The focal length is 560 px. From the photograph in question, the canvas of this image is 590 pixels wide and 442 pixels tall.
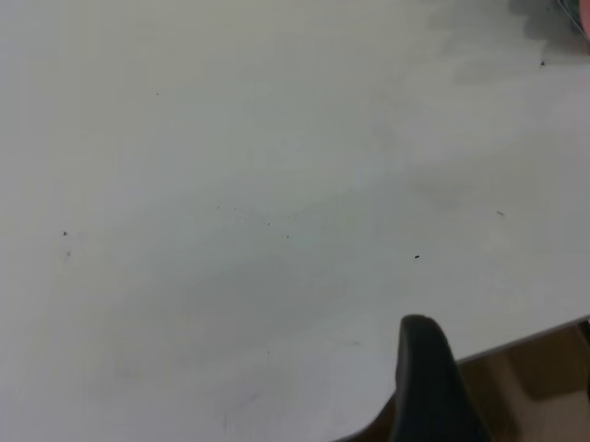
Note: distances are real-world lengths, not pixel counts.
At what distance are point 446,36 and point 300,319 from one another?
12.99 inches

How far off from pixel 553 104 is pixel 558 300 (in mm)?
195

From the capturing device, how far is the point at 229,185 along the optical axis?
499mm

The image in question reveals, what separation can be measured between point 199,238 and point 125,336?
9.7 cm

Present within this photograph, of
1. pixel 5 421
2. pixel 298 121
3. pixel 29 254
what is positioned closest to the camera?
pixel 5 421

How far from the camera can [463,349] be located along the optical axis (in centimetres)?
43.2

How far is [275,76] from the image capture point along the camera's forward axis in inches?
21.76

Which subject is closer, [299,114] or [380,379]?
[380,379]

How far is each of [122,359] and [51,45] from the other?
0.338 m

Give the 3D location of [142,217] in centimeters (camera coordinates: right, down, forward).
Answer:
(-13.6, -0.9, 48.7)

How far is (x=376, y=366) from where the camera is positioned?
0.428 metres

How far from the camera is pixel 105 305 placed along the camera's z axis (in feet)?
1.484

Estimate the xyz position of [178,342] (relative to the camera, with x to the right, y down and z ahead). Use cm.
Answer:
(-9.5, 8.9, 43.8)

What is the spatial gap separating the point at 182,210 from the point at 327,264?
13.5 centimetres

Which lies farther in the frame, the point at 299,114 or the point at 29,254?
the point at 299,114

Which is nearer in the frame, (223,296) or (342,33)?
(223,296)

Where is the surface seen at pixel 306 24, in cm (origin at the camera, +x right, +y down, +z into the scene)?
(0.5, -20.9, 58.3)

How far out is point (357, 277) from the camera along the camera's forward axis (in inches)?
18.08

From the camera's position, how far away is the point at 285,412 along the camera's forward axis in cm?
41.4

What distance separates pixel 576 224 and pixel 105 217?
39.8cm

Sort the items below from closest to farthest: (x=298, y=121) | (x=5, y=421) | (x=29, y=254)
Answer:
(x=5, y=421) → (x=29, y=254) → (x=298, y=121)

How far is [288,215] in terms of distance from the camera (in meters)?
0.486

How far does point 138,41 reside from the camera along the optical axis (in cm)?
57.5
